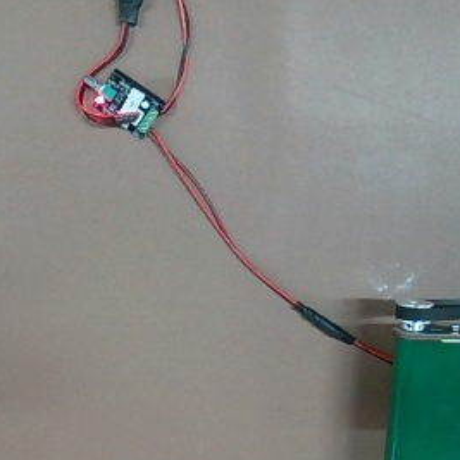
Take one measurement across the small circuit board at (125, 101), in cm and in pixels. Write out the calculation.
True size ≈ 4.8 cm
Edges: (104, 87), (154, 121)
Apparent size = √((154 - 104)² + (121 - 87)²) = 60 px
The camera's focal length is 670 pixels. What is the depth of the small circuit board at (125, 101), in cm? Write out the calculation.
Depth = focal length · true size / apparent size = 670 · 4.8 / 60 = 53.6 cm
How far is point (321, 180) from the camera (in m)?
0.555
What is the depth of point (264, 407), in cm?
58.9
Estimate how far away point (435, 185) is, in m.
0.556
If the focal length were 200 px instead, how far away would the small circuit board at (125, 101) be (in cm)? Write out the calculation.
Depth = focal length · true size / apparent size = 200 · 4.8 / 60 = 16.0 cm
